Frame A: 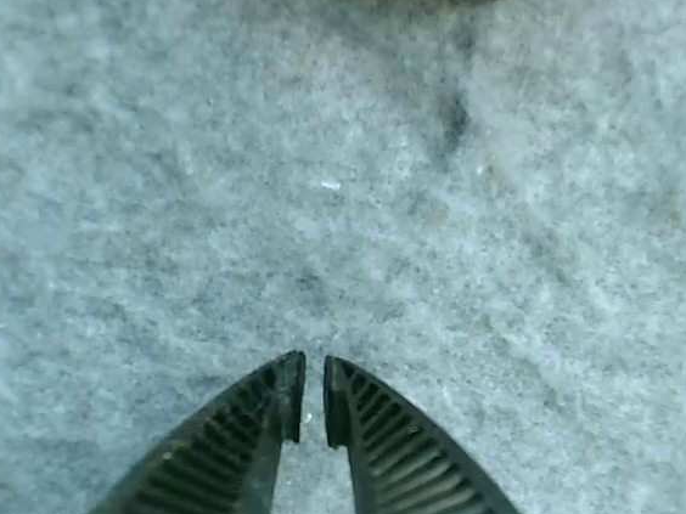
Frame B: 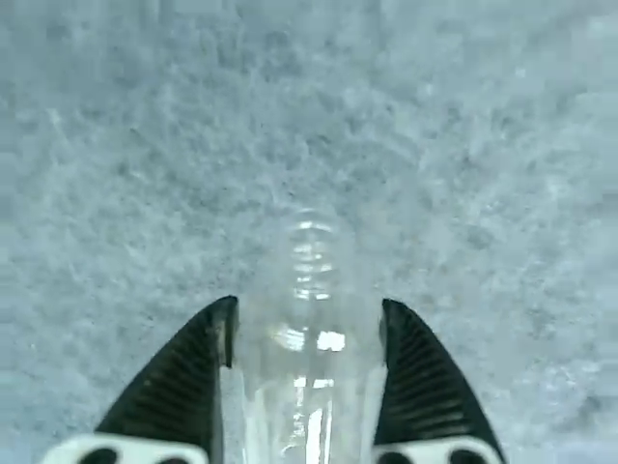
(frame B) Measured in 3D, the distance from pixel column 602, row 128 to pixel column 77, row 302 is 0.178 meters.
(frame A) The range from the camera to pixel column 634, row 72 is 0.152 meters.
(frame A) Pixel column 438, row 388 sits 0.135 meters from the camera.
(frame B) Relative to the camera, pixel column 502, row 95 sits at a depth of 0.104 meters.
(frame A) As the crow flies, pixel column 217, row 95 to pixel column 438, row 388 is 0.091 meters.
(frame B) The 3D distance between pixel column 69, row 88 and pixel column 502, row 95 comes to 0.113 meters.
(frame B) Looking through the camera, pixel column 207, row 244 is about 0.142 meters away.
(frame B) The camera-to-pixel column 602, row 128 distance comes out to 0.106 meters.
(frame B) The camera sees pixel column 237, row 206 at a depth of 0.132 meters.
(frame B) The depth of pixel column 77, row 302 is 0.165 meters.
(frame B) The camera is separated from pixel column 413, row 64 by 0.103 meters.
